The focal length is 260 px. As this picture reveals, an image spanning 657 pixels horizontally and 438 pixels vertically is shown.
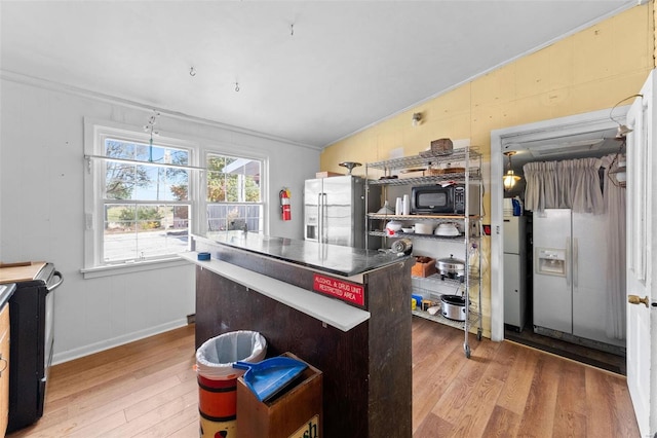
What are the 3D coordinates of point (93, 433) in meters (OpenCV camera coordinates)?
(-1.45, 1.33, 1.64)

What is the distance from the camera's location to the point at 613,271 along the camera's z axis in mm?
2646

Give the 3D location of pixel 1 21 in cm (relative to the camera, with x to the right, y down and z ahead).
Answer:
(-203, -123, 164)

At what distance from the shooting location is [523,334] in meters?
3.00

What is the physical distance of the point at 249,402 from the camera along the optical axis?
1.18 meters

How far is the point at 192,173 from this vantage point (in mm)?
3221

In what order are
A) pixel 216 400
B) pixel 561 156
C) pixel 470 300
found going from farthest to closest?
pixel 561 156 → pixel 470 300 → pixel 216 400

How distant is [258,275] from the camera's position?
1743 millimetres

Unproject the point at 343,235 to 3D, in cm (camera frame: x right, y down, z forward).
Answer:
(20, 23, 363)

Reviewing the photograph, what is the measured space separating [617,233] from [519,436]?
2336 mm

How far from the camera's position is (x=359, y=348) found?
123 centimetres

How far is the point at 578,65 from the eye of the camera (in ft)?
7.41

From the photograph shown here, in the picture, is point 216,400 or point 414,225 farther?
point 414,225

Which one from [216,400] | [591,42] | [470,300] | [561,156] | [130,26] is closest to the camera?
[216,400]

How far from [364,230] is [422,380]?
1983 mm

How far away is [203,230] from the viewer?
10.8 ft

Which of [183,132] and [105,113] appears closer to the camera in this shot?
[105,113]

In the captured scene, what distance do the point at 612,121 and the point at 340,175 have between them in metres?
2.73

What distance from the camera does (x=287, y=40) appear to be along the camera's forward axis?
2.02 meters

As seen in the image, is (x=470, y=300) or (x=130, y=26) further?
(x=470, y=300)

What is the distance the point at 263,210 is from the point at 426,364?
281cm

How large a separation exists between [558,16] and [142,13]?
3.02 m

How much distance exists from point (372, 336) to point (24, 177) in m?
3.03
